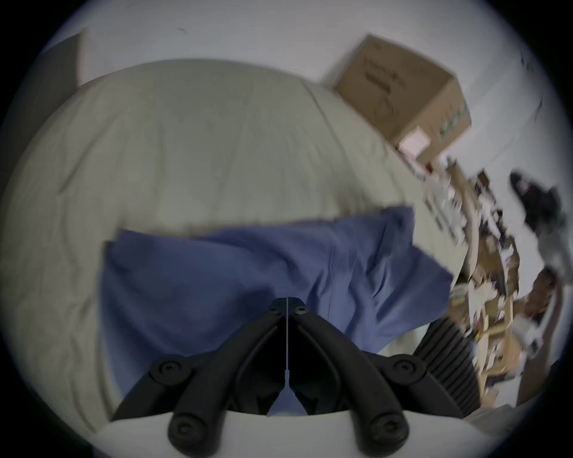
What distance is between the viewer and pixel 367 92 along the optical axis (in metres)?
0.568

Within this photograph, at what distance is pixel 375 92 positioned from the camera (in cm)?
53.3

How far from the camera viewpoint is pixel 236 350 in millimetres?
58
